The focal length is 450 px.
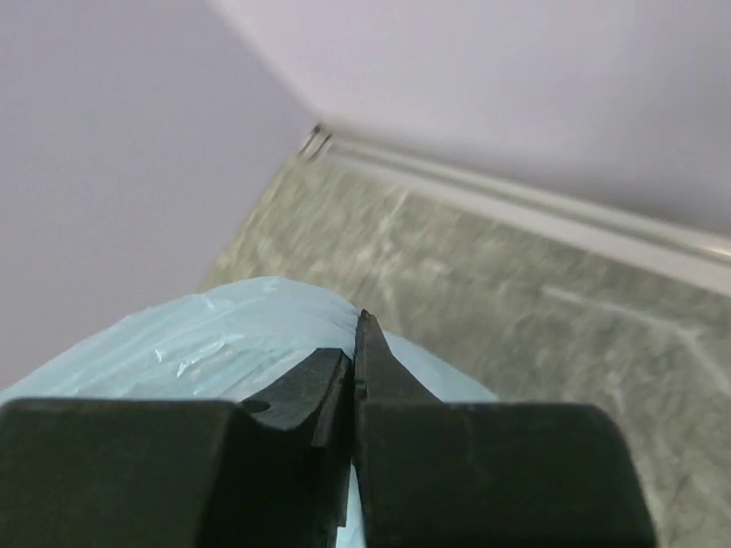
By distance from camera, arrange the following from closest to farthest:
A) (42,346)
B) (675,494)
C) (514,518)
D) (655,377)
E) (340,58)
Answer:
1. (514,518)
2. (675,494)
3. (655,377)
4. (340,58)
5. (42,346)

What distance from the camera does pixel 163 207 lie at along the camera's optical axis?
0.520m

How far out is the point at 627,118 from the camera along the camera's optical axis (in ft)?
0.936

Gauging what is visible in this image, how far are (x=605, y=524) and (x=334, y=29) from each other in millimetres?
433

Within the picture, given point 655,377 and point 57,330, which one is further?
point 57,330

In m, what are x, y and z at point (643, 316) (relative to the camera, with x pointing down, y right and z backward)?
(0.030, 0.177, -0.292)

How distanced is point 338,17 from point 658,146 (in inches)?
10.46

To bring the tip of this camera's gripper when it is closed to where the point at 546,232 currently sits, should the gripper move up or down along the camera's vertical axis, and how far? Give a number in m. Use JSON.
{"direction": "up", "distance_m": 0.050}

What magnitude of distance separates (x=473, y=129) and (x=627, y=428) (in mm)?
273

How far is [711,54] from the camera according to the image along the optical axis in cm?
21.7

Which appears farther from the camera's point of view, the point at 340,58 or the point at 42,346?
the point at 42,346

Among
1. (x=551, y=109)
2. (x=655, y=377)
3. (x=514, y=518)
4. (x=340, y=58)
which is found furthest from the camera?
(x=340, y=58)

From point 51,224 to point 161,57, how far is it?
0.205 metres

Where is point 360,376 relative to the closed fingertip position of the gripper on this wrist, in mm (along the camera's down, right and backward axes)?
(3, 2, 56)

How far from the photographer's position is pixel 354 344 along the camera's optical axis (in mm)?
117

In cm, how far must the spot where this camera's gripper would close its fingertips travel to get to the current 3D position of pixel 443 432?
11.8

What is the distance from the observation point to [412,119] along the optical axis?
45.9 cm

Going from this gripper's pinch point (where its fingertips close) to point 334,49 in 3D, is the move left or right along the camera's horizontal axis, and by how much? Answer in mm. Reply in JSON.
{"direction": "left", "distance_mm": 33}

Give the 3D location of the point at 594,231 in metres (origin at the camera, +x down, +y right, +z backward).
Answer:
(-0.031, 0.166, -0.337)

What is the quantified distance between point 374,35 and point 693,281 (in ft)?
0.982

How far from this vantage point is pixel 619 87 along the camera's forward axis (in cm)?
26.7

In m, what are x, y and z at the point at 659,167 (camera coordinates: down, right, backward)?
(-0.073, 0.199, -0.310)

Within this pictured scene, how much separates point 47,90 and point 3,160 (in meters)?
0.076

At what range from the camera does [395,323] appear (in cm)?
39.4

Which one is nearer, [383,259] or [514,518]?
[514,518]

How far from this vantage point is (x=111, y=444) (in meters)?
0.032

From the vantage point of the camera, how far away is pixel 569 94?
297 mm
